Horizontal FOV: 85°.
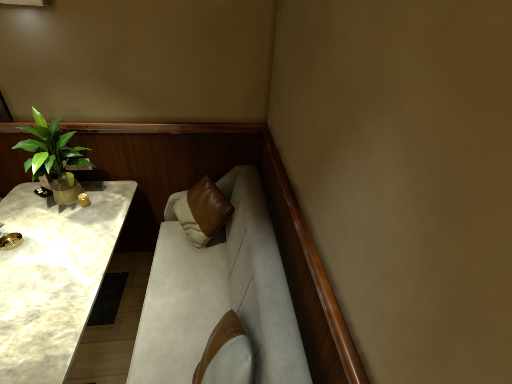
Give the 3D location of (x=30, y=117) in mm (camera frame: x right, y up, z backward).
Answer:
(-1344, 444, -1670)

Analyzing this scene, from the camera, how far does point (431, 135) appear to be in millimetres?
448

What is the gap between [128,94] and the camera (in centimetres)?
166.2

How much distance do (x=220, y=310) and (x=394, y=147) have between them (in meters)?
1.291

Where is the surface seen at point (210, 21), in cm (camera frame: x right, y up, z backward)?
(-24.3, 91.1, -149.7)

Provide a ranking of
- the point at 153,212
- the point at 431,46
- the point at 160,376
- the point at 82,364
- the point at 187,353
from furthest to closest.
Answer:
1. the point at 153,212
2. the point at 82,364
3. the point at 187,353
4. the point at 160,376
5. the point at 431,46

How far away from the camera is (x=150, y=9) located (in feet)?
4.704

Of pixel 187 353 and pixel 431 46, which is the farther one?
pixel 187 353

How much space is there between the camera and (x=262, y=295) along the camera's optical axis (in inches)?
42.76

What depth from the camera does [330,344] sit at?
833 millimetres

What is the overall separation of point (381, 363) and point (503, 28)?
62.6 centimetres

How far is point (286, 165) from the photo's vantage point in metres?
1.389

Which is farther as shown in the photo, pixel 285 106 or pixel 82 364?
pixel 82 364

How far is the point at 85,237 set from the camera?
149.9 centimetres

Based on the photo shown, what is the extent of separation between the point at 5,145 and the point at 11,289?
99.2 centimetres

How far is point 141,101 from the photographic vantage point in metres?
1.694

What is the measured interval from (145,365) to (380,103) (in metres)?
1.411

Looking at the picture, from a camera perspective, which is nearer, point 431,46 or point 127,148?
point 431,46

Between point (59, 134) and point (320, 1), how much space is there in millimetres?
1525

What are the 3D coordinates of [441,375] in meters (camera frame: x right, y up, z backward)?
(0.291, -0.288, -0.440)

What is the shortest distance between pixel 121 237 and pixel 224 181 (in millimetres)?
1042

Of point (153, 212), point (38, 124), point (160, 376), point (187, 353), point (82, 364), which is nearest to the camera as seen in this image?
point (160, 376)

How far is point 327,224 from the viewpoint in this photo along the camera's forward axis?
34.83 inches
